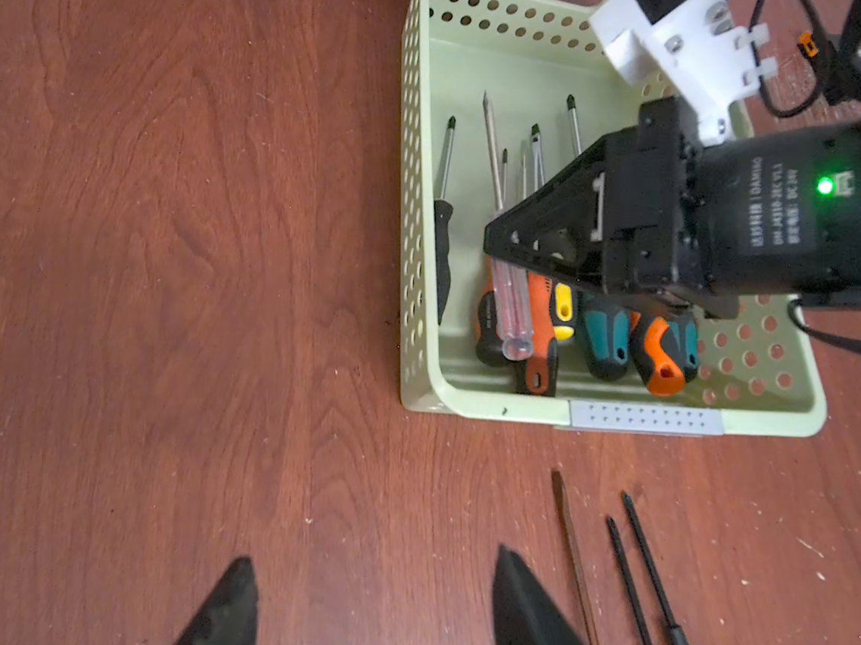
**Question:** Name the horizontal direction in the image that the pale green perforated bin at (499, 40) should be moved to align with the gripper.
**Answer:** left

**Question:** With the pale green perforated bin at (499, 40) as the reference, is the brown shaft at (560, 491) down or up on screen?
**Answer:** down

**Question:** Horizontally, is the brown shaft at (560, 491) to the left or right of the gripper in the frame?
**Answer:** right

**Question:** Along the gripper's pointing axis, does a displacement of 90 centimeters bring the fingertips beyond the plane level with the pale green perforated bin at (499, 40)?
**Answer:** yep

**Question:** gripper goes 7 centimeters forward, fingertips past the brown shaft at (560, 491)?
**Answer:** nope

